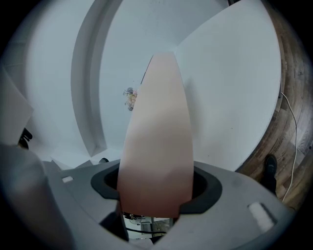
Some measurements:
[request] Order the spot at (205, 65) and the folder at (159, 132) by distance to the camera: which is closest?
[reply] folder at (159, 132)
[request] what's the real distance the spot at (131, 62) to the folder at (159, 132)
I need it in millimeters.
[reply] 628
[request] If you stretched a string from the spot at (205, 65) straight to the spot at (126, 107), how long would it be in millimeters?
[reply] 615
